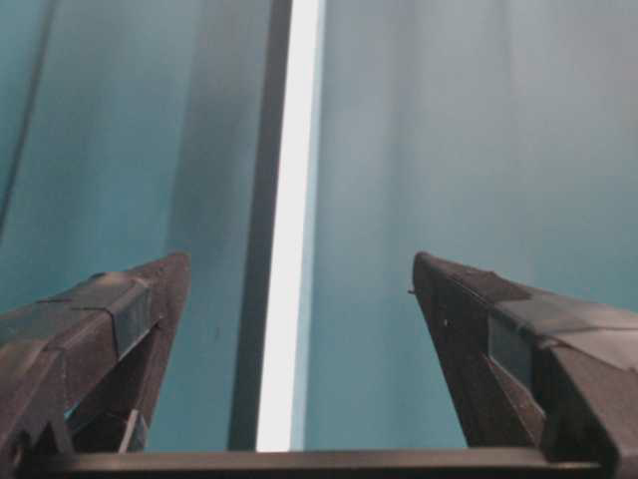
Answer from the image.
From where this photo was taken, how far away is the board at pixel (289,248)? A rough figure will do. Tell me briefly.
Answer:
Roughly 40 centimeters from the viewpoint.
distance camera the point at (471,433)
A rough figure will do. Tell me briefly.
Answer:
Maybe 13 centimeters.
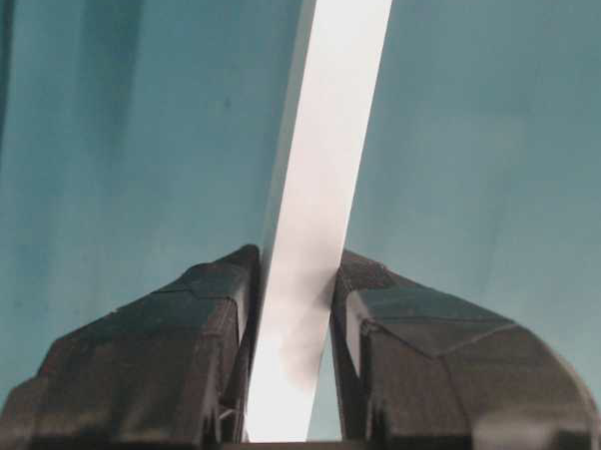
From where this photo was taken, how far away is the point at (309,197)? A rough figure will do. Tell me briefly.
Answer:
Roughly 13 centimeters from the viewpoint.
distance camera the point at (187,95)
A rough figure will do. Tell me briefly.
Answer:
Maybe 42 centimeters.
